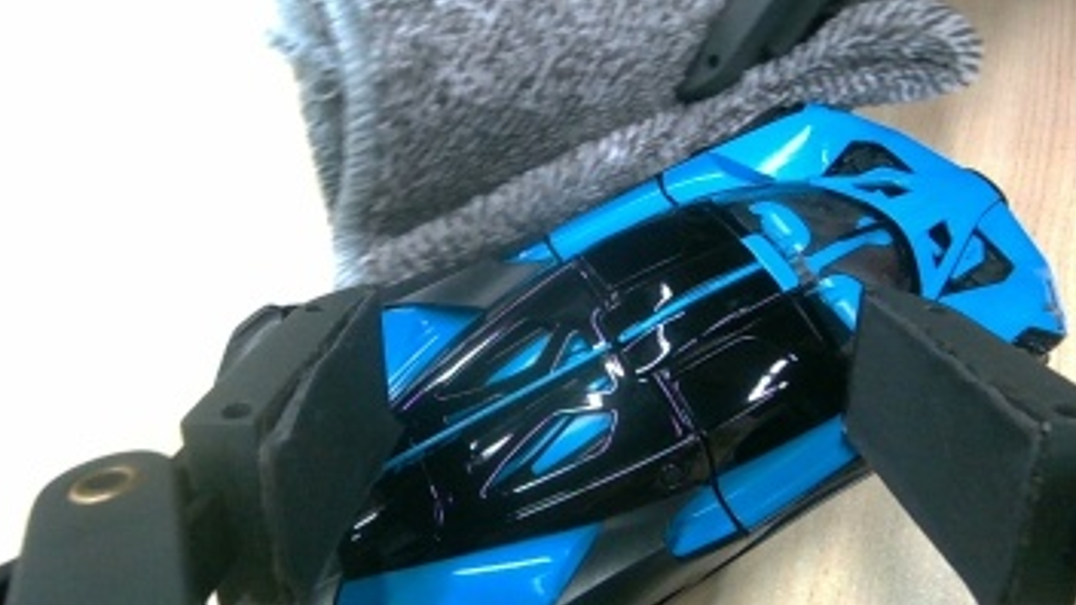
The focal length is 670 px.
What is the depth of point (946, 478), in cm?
7.2
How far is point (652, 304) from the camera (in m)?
0.093
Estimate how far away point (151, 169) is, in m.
0.167
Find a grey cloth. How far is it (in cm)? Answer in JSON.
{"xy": [487, 50], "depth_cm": 12.1}
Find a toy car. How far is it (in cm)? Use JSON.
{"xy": [619, 362], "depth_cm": 9.0}
